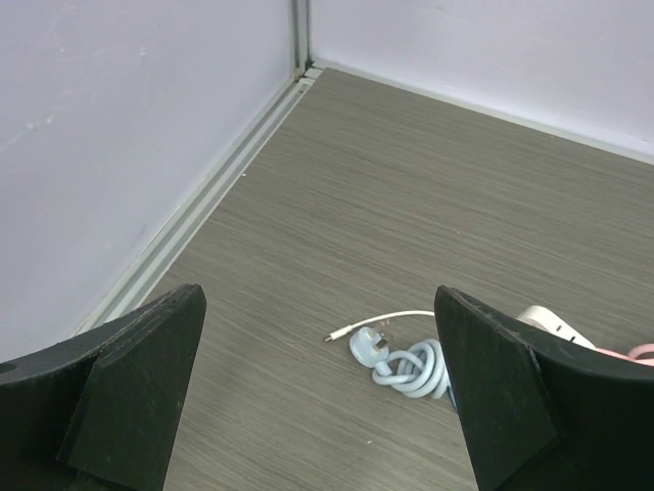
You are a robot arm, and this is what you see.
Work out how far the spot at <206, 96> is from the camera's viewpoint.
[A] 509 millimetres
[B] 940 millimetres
A

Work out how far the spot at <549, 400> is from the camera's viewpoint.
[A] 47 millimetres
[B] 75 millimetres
B

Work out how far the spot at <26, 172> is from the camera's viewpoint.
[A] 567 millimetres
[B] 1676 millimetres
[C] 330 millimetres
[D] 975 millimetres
C

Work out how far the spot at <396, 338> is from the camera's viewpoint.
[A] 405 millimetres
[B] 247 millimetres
A

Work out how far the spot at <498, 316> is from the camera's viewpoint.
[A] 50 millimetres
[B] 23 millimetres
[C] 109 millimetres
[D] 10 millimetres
C

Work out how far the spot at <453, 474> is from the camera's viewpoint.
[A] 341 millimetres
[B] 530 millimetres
A

